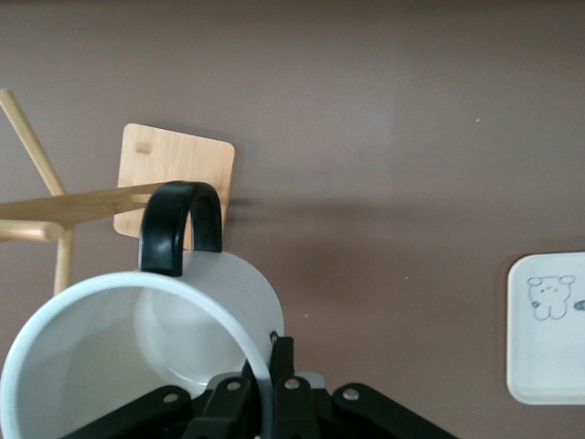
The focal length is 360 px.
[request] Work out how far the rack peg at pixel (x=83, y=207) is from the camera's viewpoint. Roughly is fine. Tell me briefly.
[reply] From the lens, the rack peg at pixel (x=83, y=207) is about 30cm away.
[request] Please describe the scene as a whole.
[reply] A white cup with a black handle is held by a black gripper at the bottom of the view. On the left is a light wooden stand with rod-like arms and a flat base. On the right, a white tray bearing a cartoon animal drawing is partly visible on a plain brownish-grey surface.
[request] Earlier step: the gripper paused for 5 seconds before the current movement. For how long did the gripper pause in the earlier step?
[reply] The gripper paused for 5 seconds.
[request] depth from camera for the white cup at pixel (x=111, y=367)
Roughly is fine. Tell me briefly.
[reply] Looking through the camera, the white cup at pixel (x=111, y=367) is about 16cm away.
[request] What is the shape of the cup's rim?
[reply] The rim of the cup is round.
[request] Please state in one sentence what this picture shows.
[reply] A black gripper holds a white cup with a black handle near a wooden rack, with a white tray lying to the right on a brownish-grey surface.
